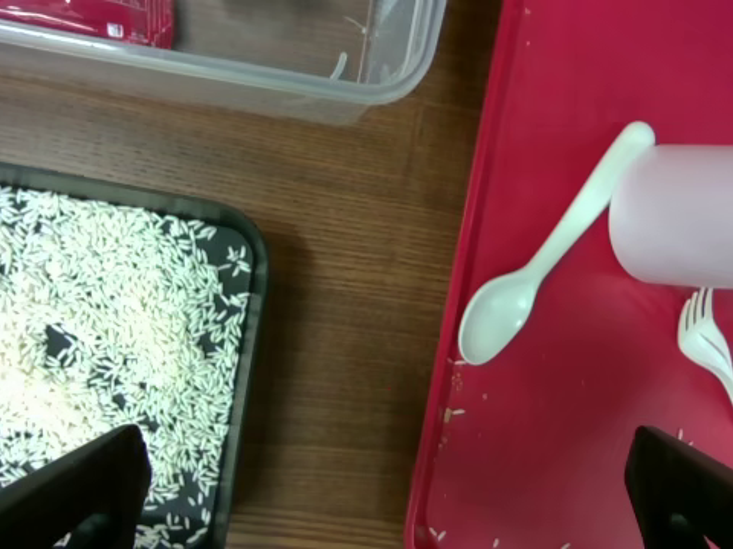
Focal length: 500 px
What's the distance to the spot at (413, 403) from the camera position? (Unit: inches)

10.5

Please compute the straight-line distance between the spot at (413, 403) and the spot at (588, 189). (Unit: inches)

5.8

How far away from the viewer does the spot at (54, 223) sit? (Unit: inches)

9.0

